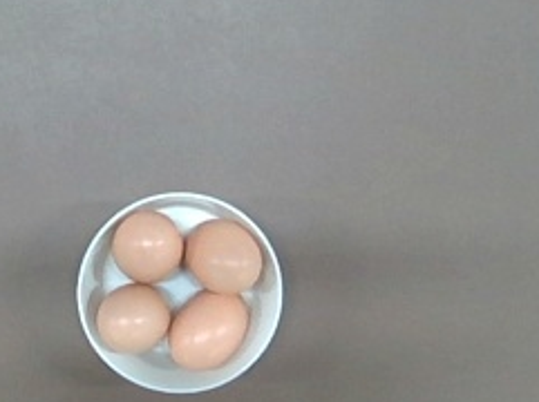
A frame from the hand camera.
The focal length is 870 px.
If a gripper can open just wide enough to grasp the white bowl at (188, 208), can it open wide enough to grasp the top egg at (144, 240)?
yes
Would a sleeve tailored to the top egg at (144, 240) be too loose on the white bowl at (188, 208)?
no
